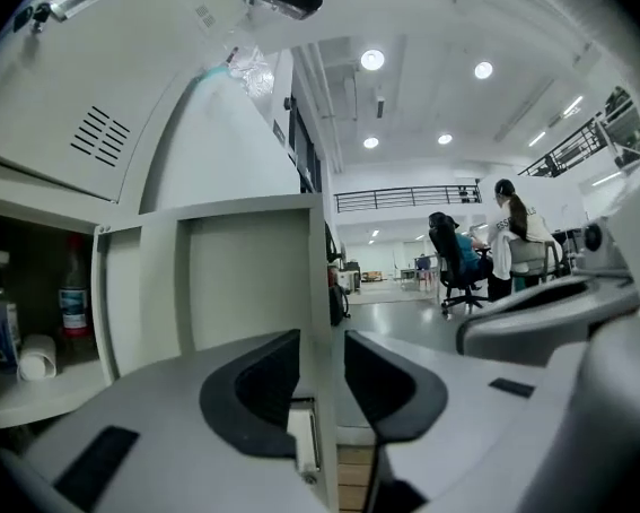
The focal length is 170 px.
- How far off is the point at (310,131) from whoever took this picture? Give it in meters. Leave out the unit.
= 4.12
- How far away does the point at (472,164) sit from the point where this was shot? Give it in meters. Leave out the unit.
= 4.88
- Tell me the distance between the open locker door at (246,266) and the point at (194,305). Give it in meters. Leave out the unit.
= 0.07
